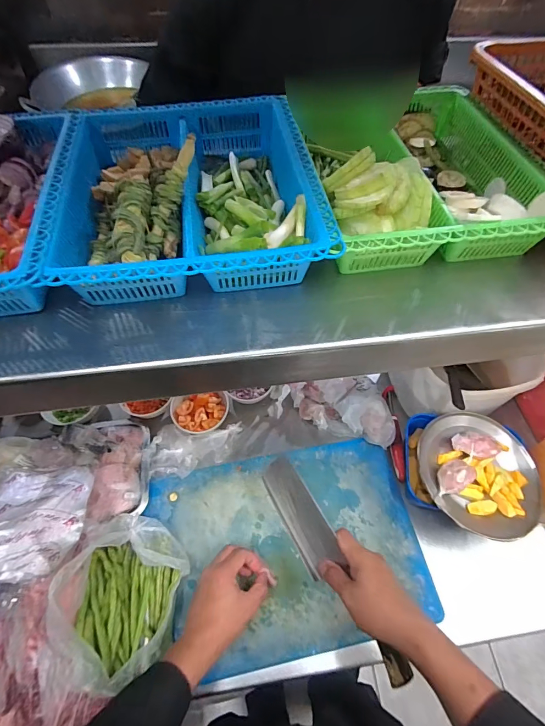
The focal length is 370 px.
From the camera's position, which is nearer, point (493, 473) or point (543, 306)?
point (543, 306)

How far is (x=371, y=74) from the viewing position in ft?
2.274

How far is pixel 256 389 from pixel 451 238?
0.513 metres

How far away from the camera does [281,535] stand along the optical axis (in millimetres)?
614

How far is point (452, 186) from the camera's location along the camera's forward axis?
0.372 m

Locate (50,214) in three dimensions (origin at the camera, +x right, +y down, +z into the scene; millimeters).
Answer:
(-170, -114, 282)

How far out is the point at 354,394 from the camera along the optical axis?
27.47 inches

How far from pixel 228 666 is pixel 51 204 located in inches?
24.61

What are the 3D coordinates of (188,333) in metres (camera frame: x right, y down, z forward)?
(-0.066, -0.024, 0.290)

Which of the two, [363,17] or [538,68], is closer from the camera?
[538,68]

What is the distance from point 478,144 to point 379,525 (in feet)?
1.835

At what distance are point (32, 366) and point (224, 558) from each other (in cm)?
39.5

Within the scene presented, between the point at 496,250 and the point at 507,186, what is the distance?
84mm

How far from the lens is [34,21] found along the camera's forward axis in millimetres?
1396

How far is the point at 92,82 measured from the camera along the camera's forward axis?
1.390 m

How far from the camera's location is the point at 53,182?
306 mm

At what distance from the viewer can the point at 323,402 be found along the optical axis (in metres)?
0.715

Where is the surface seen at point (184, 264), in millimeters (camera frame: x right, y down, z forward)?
(-62, -69, 259)

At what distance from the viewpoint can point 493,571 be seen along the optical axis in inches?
23.88

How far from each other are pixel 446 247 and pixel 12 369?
1.202 feet

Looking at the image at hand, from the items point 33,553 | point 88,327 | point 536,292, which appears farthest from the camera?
point 33,553

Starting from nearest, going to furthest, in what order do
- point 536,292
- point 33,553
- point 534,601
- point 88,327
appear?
point 88,327
point 536,292
point 33,553
point 534,601

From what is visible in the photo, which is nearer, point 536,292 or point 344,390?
point 536,292
